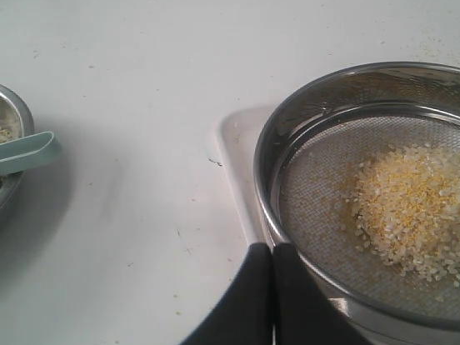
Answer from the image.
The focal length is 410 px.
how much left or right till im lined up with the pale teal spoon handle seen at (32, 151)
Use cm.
14.4 cm to the left
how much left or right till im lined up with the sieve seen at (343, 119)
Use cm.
6.3 cm to the right
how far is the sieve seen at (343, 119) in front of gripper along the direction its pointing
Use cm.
About 22.8 cm
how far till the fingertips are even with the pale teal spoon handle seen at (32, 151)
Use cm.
About 13.9 cm
